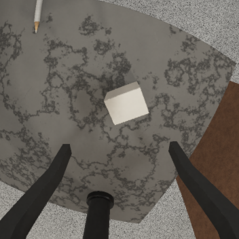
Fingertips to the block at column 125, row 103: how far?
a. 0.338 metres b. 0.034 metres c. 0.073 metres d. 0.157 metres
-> d.
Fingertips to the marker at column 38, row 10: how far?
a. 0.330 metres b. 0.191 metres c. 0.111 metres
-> a.
